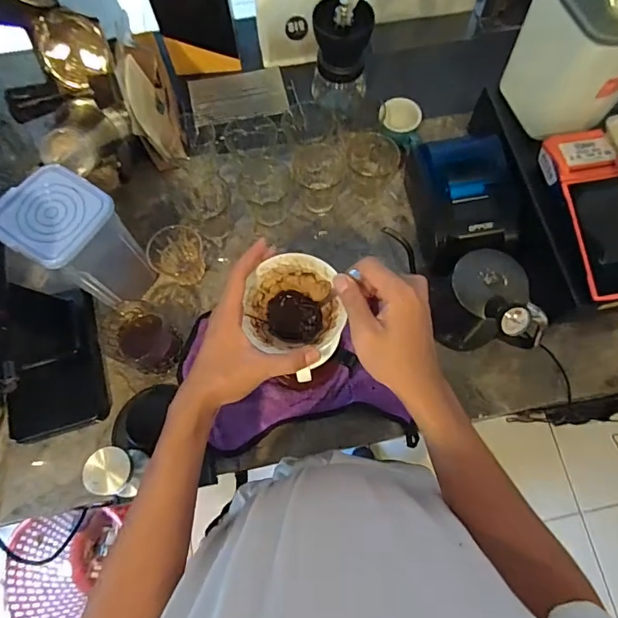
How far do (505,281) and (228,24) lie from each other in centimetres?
60.1

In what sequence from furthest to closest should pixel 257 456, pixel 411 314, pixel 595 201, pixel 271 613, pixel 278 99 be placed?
pixel 278 99 > pixel 595 201 > pixel 257 456 > pixel 411 314 > pixel 271 613

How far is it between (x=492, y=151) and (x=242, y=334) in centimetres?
45.6

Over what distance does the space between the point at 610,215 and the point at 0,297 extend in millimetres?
796

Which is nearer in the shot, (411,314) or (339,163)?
(411,314)

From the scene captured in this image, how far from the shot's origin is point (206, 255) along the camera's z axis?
0.698 m

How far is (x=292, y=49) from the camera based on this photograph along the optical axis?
0.794m

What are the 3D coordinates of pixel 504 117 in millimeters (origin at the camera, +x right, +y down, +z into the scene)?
(280, -273, 631)

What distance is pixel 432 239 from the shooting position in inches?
24.68

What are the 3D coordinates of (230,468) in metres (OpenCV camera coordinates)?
(-0.101, 0.209, 0.586)

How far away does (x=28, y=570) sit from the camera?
1.124m

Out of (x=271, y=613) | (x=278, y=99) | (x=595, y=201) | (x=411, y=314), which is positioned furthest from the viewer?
(x=278, y=99)

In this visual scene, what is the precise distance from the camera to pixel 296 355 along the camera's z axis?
432 millimetres

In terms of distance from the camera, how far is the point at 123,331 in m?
0.592

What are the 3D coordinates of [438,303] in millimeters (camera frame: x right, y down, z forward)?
(184, -7, 629)

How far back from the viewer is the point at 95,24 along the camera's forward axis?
2.103 ft

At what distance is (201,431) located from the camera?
42.2cm

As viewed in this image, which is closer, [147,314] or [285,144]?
[147,314]

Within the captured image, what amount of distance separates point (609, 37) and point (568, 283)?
270 mm

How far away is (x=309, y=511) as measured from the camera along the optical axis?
358mm

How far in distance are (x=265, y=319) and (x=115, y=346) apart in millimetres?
227

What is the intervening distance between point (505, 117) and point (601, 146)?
13.7 centimetres
